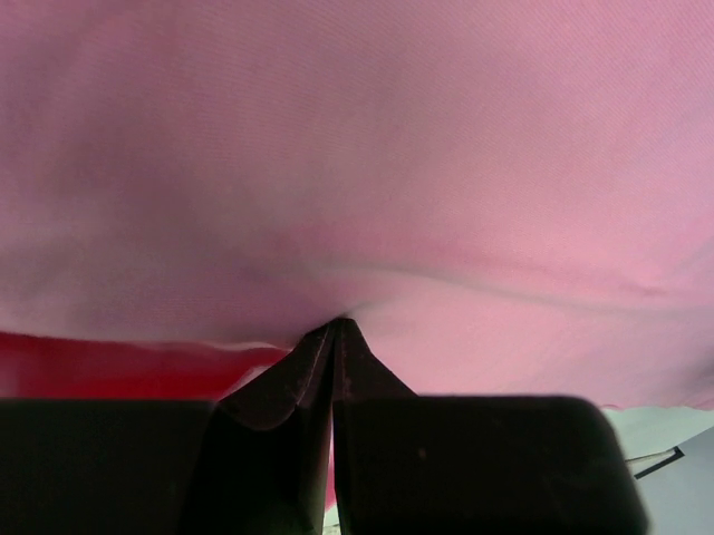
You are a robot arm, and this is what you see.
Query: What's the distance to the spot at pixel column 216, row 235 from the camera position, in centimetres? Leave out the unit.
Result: 11.2
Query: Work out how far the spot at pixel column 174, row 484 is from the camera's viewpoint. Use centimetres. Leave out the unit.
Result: 3.0
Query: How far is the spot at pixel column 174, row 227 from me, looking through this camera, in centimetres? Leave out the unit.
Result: 10.7
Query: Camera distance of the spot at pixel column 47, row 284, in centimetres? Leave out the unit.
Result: 10.6
